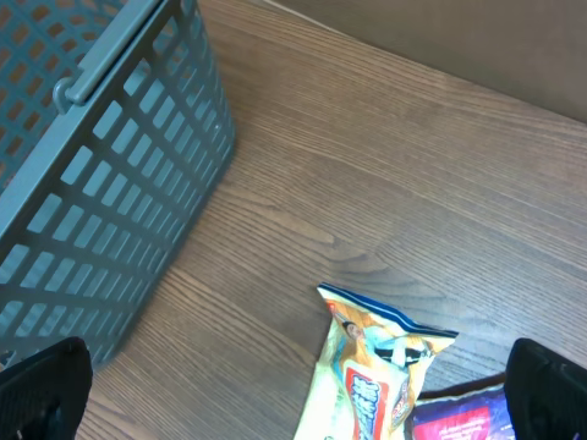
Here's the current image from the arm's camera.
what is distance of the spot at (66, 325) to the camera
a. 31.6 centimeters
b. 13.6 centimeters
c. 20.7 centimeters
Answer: a. 31.6 centimeters
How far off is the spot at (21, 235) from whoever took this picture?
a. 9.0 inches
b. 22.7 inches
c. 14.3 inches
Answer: a. 9.0 inches
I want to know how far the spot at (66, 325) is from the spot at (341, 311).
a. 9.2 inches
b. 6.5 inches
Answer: a. 9.2 inches
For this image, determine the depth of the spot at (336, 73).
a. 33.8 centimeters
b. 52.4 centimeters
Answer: b. 52.4 centimeters
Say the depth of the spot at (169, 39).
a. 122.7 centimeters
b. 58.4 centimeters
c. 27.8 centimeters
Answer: c. 27.8 centimeters
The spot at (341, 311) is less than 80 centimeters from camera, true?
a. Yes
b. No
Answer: a. Yes
